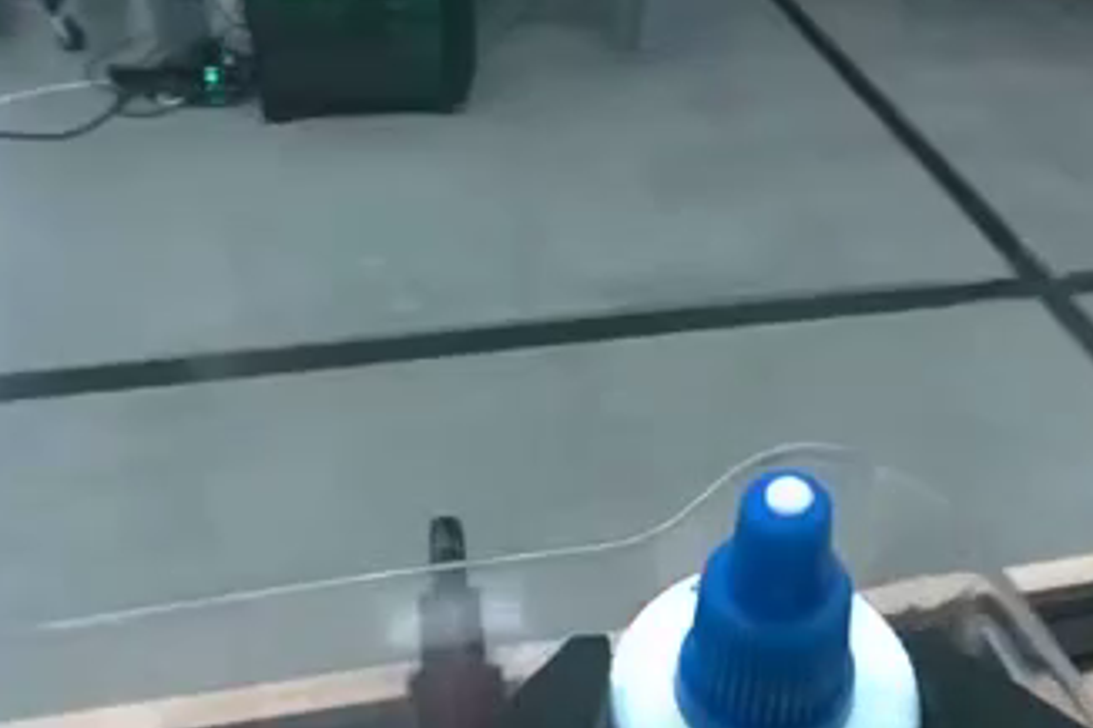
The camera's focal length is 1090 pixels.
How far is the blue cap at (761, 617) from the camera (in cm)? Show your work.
Real size ~ 1.2 cm
Edges: (695, 617), (849, 617)
Size in the image = 849 - 695 = 154 px
Distance = focal length * real size / size in the image = 1090 * 1.2 / 154 = 8.5 cm
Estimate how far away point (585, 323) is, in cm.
204.0
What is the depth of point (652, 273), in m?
2.183
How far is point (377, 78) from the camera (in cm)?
261.5
